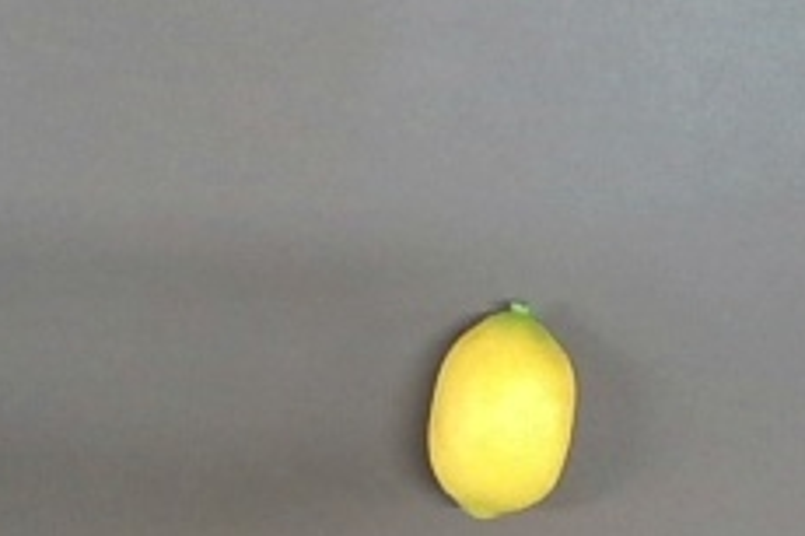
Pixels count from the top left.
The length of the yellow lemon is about 9 cm.
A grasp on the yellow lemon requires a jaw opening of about 6 cm.
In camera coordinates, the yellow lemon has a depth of 55 cm.
